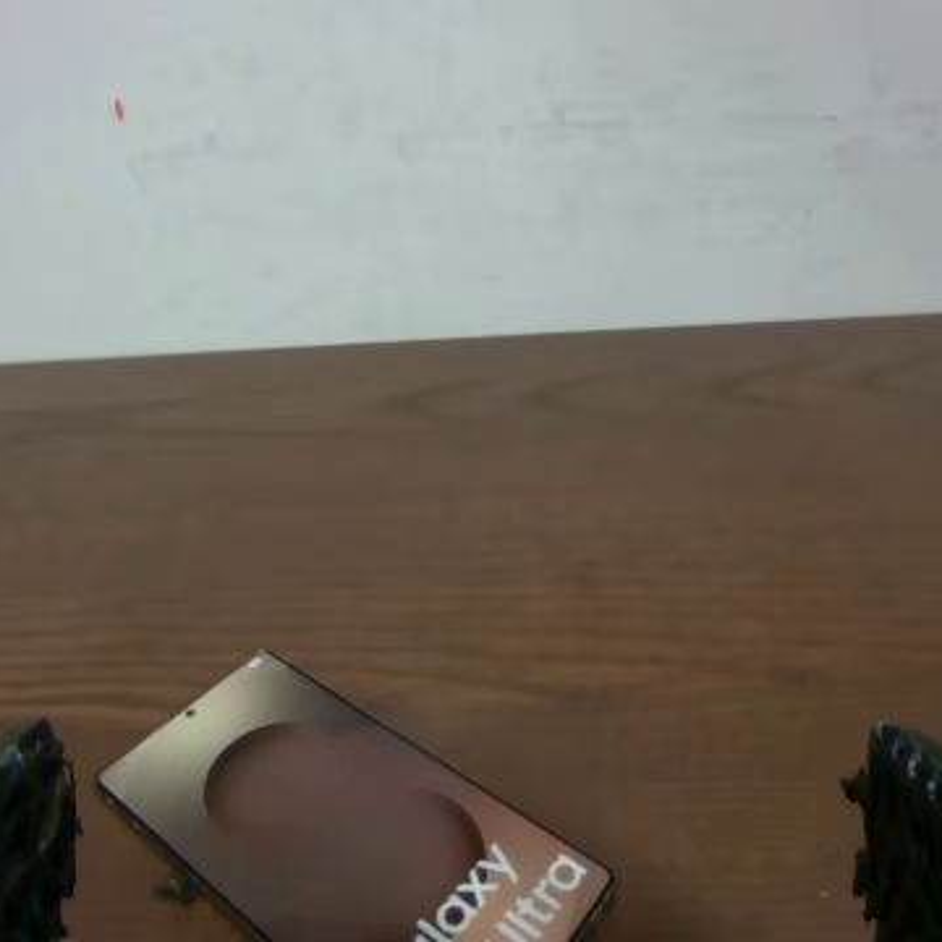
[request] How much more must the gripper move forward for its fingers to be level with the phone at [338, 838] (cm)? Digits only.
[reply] 12
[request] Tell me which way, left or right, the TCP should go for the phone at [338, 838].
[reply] left
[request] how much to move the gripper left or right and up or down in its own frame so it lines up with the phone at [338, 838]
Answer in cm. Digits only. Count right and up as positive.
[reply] [-5, -15]
